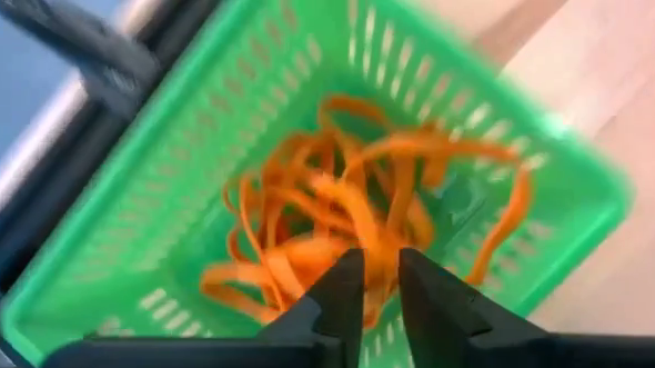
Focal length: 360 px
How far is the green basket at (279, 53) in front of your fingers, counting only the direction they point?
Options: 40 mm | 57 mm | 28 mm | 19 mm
40 mm
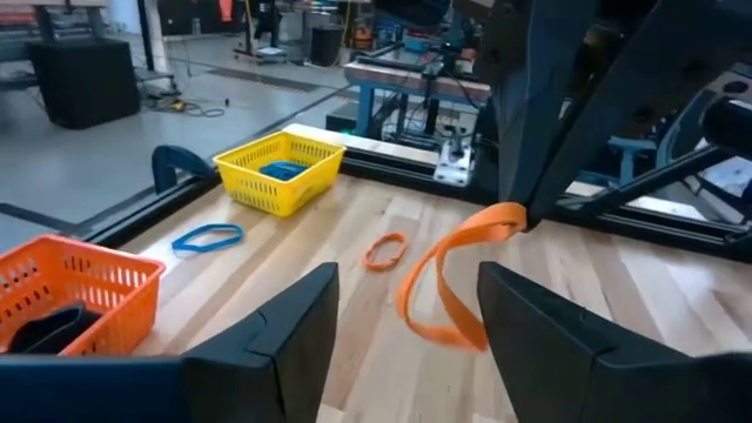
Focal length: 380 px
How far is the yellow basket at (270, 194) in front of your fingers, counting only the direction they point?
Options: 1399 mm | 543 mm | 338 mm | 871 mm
338 mm
